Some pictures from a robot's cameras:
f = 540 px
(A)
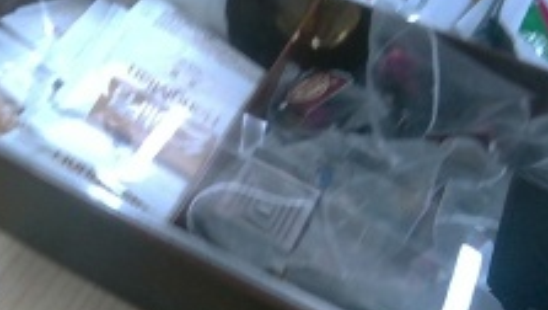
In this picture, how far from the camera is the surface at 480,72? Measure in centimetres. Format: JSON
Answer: {"estimate_cm": 19.9}
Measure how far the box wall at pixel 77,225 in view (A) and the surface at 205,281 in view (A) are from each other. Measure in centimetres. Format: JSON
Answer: {"estimate_cm": 4.3}
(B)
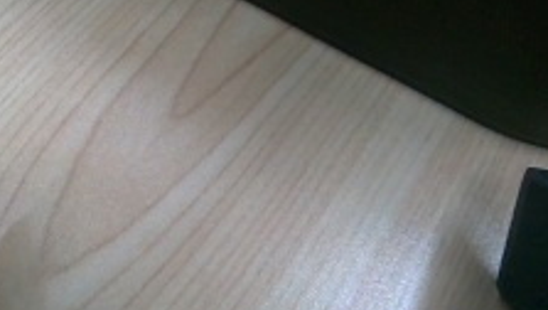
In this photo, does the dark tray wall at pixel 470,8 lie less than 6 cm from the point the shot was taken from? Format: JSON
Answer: {"estimate": false}
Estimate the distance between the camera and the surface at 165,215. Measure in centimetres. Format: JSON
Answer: {"estimate_cm": 9.8}
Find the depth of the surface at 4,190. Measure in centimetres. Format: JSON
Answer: {"estimate_cm": 9.5}
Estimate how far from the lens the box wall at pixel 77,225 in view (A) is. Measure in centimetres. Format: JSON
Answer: {"estimate_cm": 14.6}
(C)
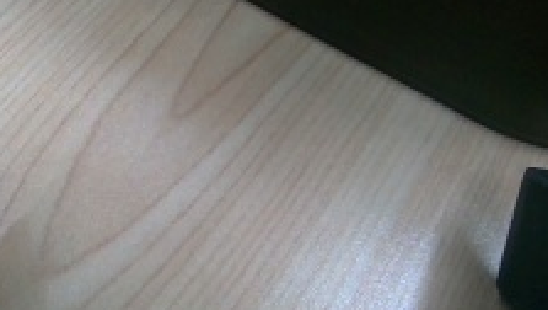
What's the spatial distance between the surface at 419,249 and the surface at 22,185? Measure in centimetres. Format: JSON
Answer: {"estimate_cm": 7.5}
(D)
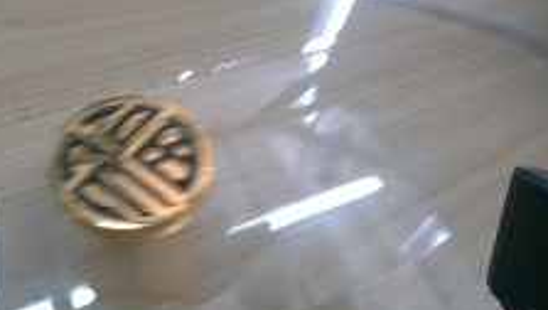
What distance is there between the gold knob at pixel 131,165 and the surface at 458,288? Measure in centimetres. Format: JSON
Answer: {"estimate_cm": 8.8}
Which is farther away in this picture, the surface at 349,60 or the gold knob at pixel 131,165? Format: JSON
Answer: {"estimate": "surface at 349,60"}
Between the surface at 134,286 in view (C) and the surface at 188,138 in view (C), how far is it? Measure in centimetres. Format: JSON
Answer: {"estimate_cm": 3.1}
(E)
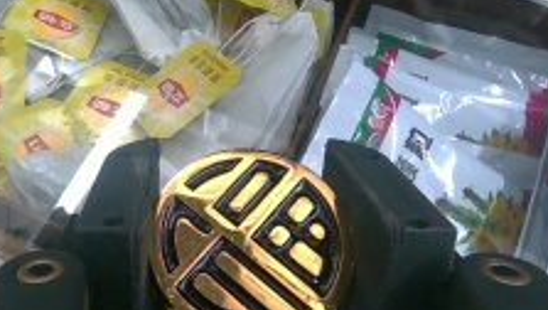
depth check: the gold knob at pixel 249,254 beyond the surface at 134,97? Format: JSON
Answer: {"estimate": false}
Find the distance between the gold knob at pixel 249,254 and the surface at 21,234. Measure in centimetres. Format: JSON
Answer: {"estimate_cm": 7.1}
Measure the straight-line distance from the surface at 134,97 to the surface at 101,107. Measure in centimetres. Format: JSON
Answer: {"estimate_cm": 1.0}
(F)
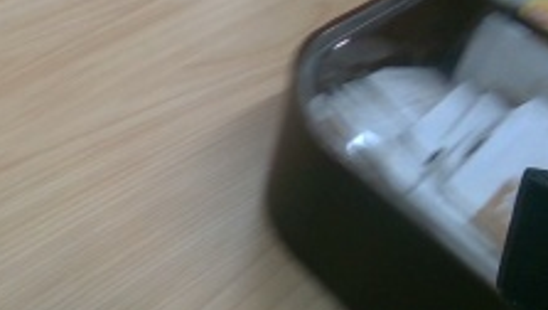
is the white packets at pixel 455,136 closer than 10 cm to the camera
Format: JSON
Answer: {"estimate": false}
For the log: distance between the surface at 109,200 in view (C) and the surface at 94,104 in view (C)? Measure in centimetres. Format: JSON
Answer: {"estimate_cm": 2.2}
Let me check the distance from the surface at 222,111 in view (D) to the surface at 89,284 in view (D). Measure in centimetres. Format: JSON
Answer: {"estimate_cm": 6.4}
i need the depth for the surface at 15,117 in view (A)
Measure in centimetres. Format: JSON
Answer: {"estimate_cm": 17.5}
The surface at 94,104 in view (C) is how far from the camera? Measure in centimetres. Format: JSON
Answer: {"estimate_cm": 10.6}
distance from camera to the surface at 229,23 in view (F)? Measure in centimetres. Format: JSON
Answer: {"estimate_cm": 29.0}
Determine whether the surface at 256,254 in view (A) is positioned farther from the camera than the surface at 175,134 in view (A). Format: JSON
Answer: {"estimate": false}
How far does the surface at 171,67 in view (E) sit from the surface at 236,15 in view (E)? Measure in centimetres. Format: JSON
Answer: {"estimate_cm": 3.0}
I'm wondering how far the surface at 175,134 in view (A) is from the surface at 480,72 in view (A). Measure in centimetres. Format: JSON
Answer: {"estimate_cm": 10.9}
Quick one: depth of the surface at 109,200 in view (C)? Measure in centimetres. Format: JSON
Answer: {"estimate_cm": 9.8}
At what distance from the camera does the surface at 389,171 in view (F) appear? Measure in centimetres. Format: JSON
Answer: {"estimate_cm": 19.5}
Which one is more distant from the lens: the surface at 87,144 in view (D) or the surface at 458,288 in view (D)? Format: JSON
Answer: {"estimate": "surface at 458,288 in view (D)"}
